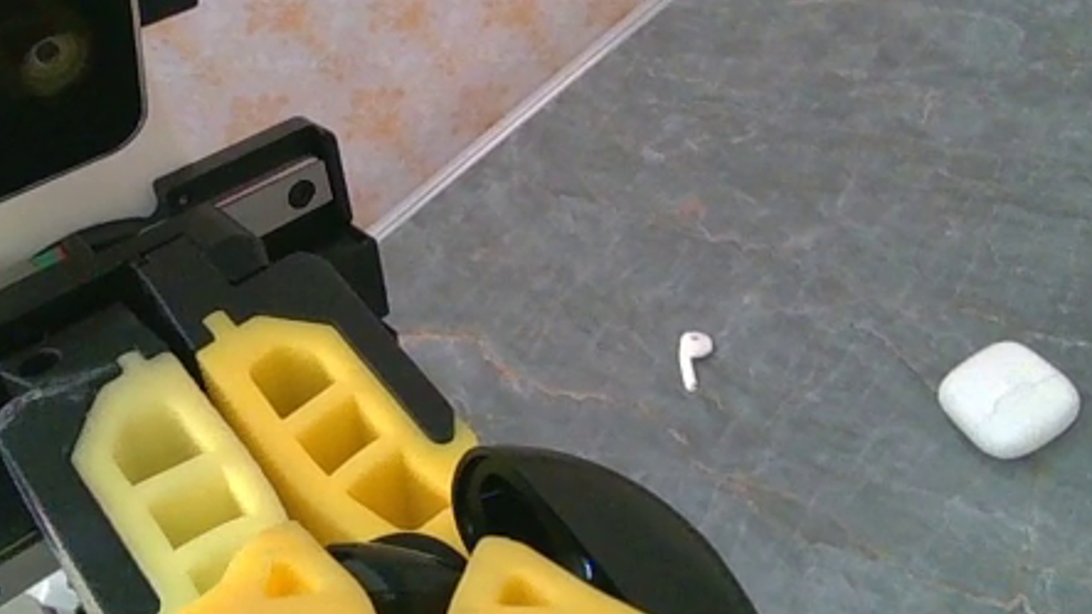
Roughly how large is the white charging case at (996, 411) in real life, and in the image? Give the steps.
Physical size ≈ 4.5 cm
Edge pixels: (969, 439), (1046, 362)
Apparent size = √((1046 − 969)² + (439 − 362)²) = 109 px
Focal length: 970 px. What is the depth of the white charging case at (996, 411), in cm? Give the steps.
Distance = focal length × physical size / apparent size = 970 × 4.5 / 109 = 40.0 cm
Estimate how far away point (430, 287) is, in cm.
67.0
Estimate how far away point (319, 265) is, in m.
0.153
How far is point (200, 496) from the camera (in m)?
0.125
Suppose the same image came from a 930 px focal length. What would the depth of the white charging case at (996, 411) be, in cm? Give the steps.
Distance = focal length × physical size / apparent size = 930 × 4.5 / 109 = 38.4 cm
